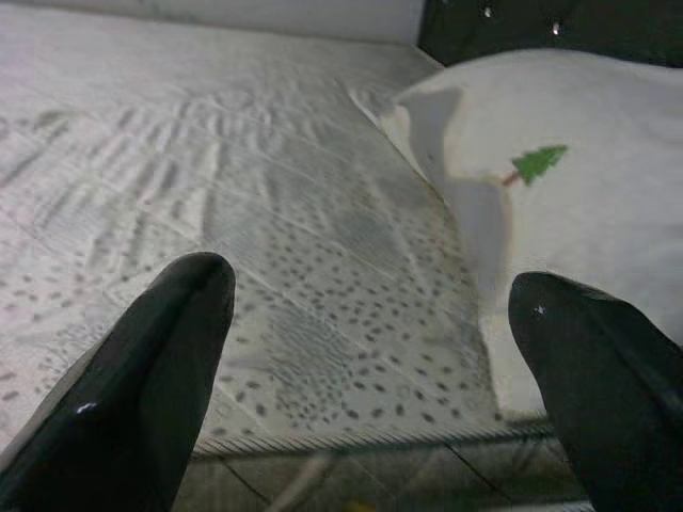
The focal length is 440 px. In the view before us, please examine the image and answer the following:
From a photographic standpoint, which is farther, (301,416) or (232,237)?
(232,237)

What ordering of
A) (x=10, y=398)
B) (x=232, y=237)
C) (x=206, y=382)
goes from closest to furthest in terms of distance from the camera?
(x=206, y=382) → (x=10, y=398) → (x=232, y=237)

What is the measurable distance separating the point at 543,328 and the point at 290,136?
2.079 ft

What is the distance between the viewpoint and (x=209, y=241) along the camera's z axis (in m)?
0.42

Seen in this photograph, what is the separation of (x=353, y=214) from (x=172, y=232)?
0.652 feet

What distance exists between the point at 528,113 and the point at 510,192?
107 mm

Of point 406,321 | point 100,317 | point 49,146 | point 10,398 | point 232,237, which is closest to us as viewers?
point 10,398

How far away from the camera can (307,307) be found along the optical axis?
36.6 centimetres

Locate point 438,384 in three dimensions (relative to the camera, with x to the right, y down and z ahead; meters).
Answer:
(0.069, 0.096, 0.320)

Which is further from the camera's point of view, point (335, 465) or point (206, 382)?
point (335, 465)

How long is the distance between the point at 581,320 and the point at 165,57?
1.07 metres

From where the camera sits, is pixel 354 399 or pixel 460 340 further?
pixel 460 340

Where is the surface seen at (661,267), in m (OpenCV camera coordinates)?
(0.210, 0.008, 0.287)

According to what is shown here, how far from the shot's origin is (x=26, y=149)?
20.74 inches

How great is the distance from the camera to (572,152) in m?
0.37

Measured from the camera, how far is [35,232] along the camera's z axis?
15.70 inches

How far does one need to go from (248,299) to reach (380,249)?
0.16 m

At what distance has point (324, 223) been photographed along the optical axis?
48.1 centimetres

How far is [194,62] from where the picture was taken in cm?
94.6

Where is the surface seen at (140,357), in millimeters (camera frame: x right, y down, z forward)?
(-30, 15, 63)

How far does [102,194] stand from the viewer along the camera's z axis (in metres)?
0.47

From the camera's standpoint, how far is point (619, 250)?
0.979ft

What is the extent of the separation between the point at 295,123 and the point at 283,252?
0.37m
